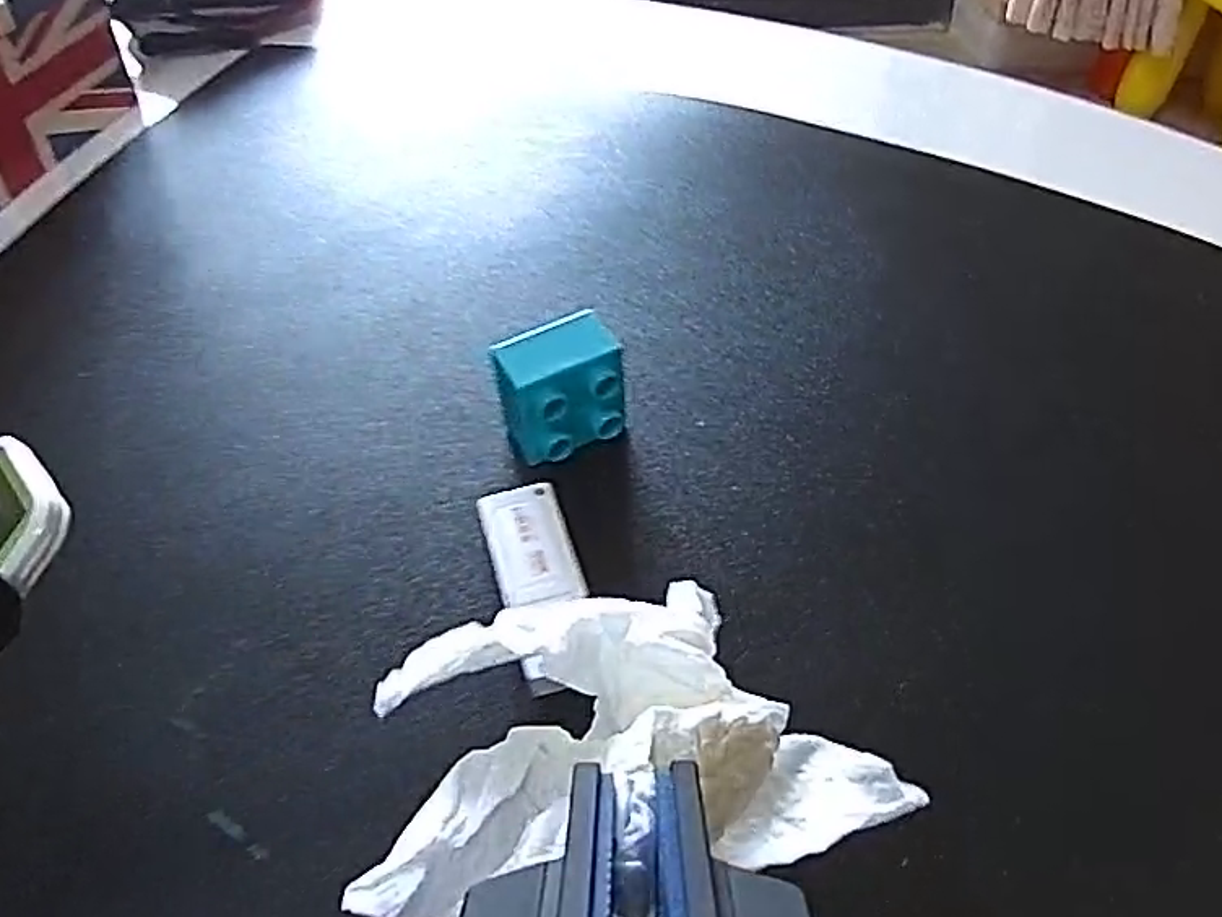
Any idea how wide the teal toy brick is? ~3.2 centimetres
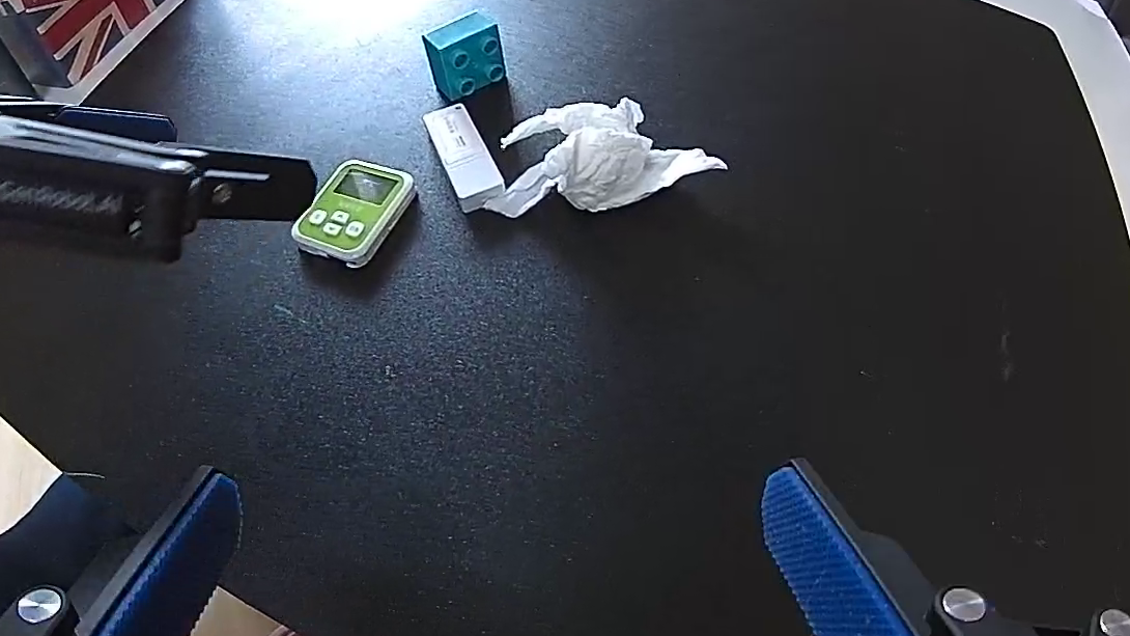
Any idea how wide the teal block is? ~3.5 centimetres
